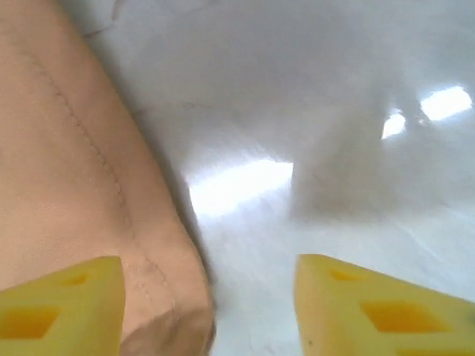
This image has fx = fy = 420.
Operator: In this wrist-cam shot, is the tan cloth near 14,173 right of the fingers? Yes or no?
Robot: no
Operator: Tell me how far into the scene the tan cloth near 14,173 sits, measured from the camera. Roughly is fine.
Robot: Estimated at 0.11 metres.
